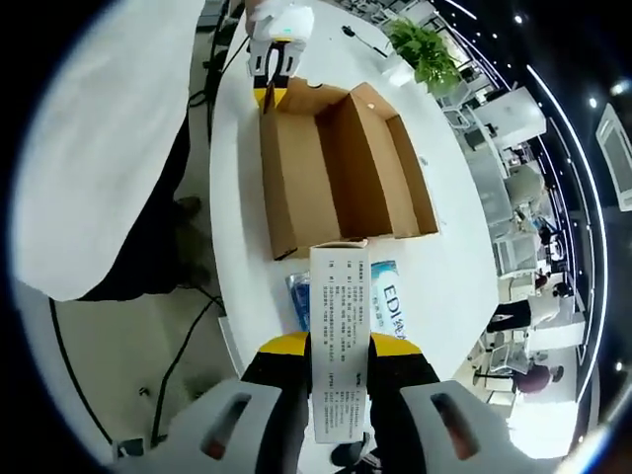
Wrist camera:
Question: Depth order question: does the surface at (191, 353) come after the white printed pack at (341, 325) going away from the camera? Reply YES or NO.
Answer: YES.

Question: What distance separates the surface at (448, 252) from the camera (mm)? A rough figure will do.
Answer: Looks like 568 mm.

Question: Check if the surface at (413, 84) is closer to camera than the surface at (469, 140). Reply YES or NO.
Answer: YES.

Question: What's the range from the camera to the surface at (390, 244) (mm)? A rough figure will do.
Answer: The camera is 425 mm from the surface at (390, 244).

